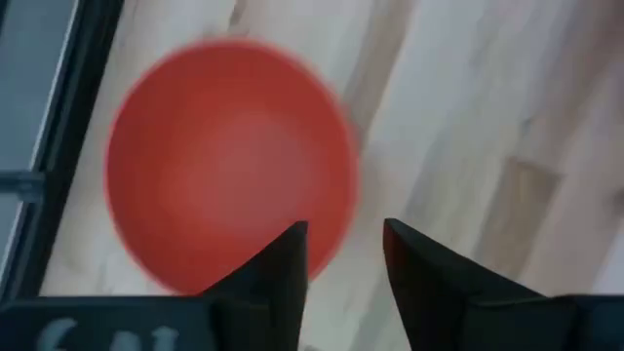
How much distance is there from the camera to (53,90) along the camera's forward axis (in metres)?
0.256

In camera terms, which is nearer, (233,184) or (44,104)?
(233,184)

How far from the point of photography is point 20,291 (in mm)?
274

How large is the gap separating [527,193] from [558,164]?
27 millimetres

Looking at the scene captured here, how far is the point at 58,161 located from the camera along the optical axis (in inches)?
10.24

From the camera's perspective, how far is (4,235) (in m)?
0.264

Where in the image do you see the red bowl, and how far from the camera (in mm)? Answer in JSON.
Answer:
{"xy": [229, 160], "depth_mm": 241}

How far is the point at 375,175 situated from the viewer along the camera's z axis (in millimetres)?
231

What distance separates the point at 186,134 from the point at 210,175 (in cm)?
3.6

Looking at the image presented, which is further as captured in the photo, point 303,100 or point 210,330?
point 303,100

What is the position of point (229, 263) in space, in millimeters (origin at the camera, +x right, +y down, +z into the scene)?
(-58, 58, 214)

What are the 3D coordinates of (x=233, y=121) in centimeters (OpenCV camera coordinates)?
(-6.1, -4.3, 23.7)

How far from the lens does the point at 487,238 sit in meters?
0.219

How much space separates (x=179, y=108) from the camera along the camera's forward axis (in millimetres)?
205

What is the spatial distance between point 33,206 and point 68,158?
0.048m

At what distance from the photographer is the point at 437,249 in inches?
3.16

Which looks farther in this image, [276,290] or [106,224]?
[106,224]

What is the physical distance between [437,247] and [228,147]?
0.191 metres
